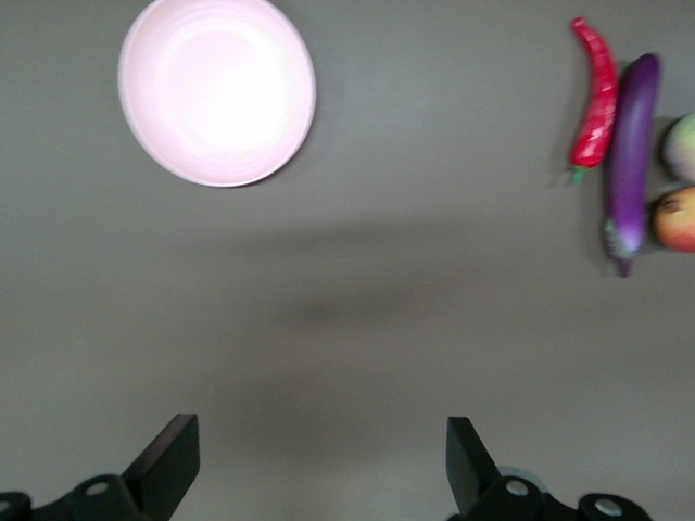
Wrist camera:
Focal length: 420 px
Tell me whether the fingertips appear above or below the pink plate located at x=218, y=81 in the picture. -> below
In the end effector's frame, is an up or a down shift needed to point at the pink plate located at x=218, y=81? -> up
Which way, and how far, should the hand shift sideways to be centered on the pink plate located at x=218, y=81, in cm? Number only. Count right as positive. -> -13.2
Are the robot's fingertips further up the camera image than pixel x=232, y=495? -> yes
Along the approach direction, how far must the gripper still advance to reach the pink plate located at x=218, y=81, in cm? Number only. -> 30.6
